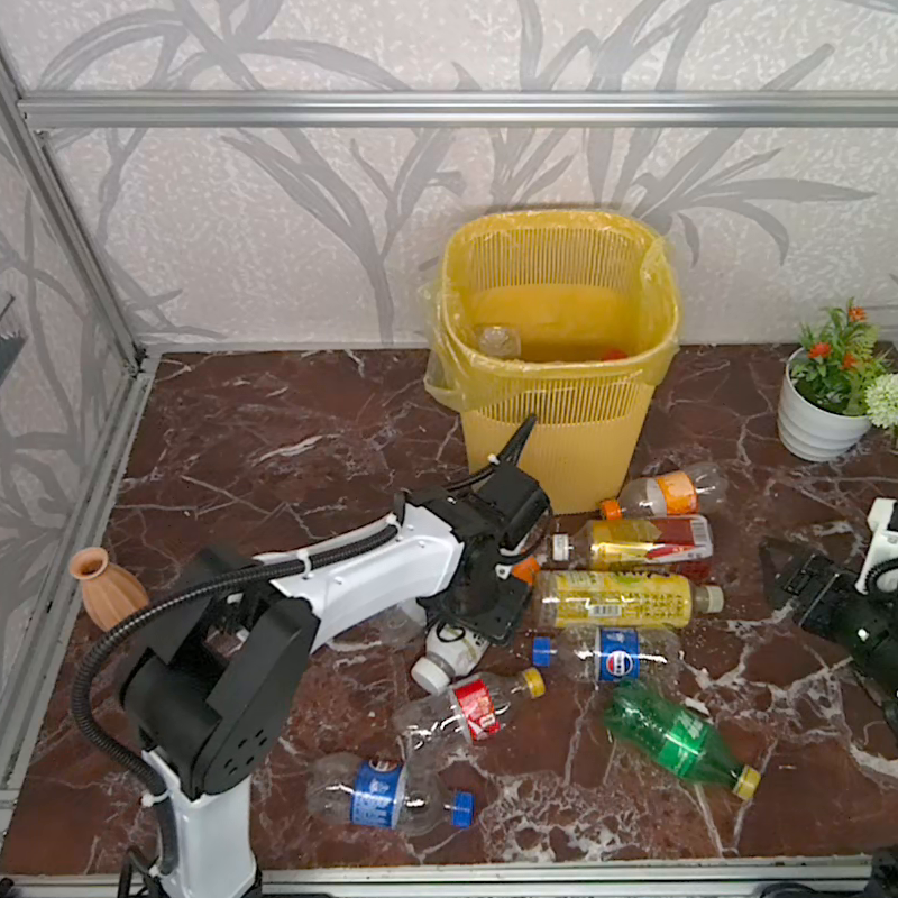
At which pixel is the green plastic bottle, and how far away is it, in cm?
(683, 739), 81.2 cm
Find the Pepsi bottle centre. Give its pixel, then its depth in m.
(598, 653), 0.871 m
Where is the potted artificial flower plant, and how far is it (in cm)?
(843, 381), 100.0 cm
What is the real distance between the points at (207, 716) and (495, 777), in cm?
43.9
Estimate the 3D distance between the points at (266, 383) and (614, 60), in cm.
64.0
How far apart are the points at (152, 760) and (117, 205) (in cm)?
78.5
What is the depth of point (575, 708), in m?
0.89
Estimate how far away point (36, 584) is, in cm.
103.2
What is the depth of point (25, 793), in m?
0.84
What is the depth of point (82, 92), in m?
0.95
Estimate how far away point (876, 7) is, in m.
0.90
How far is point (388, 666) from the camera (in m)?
0.92
